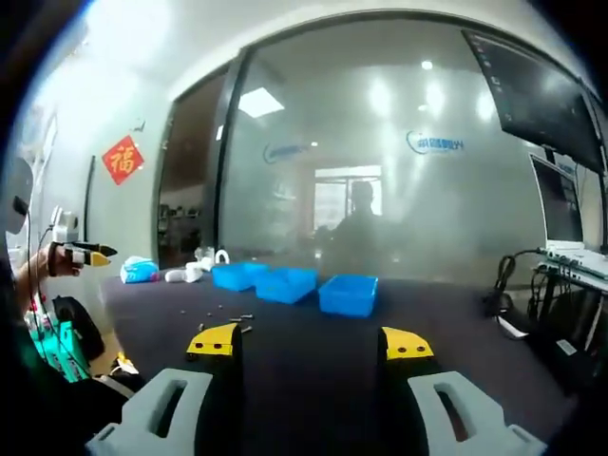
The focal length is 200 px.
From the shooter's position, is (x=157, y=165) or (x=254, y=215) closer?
(x=254, y=215)

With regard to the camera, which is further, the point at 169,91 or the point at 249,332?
the point at 169,91

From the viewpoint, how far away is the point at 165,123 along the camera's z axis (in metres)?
1.308

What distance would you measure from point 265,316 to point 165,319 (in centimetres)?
21.5

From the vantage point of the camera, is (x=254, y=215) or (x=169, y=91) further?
(x=169, y=91)

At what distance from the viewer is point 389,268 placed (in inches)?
27.92

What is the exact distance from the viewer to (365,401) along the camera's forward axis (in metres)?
0.161

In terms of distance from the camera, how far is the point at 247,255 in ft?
3.152

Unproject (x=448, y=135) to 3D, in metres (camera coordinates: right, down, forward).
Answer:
(0.527, -0.389, 0.591)

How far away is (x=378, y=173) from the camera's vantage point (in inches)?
28.02

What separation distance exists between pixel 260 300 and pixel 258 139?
31.58 inches

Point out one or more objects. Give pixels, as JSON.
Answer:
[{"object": "frosted glass wall", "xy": [380, 190]}, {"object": "loose hardware", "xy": [236, 320]}]

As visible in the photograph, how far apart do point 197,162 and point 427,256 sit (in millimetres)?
1503

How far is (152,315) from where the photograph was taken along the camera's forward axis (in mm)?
290

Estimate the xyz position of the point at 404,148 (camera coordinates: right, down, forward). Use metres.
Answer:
(0.343, -0.329, 0.668)

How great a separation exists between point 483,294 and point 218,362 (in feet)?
2.240

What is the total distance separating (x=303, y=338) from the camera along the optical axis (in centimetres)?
30.9

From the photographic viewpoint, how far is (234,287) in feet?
1.746
